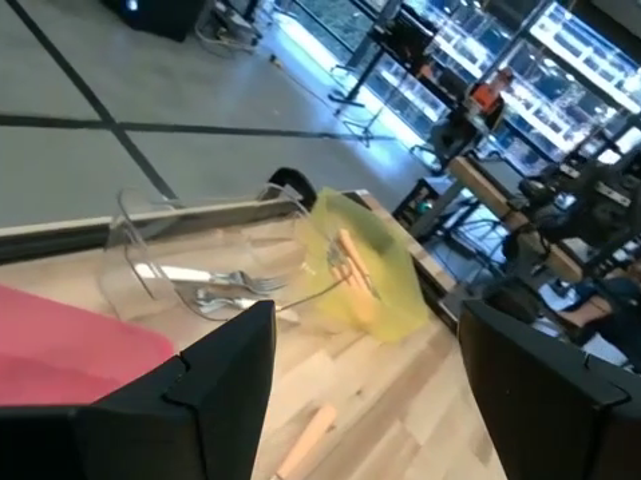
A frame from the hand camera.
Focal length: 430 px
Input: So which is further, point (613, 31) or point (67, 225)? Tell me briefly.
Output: Point (613, 31) lies farther out.
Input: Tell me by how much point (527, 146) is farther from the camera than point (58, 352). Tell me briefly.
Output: Roughly 387.2 centimetres farther from the camera.
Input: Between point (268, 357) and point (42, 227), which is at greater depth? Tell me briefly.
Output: Looks like point (42, 227).
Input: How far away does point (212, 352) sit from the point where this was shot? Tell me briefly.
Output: 7.6 centimetres.
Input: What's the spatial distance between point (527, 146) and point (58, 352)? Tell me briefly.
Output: That's roughly 460.0 centimetres.
